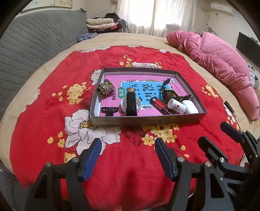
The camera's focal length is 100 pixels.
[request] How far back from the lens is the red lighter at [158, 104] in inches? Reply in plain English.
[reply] 9.8 in or so.
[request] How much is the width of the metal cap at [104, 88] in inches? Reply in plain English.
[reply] Somewhere near 1.7 in.
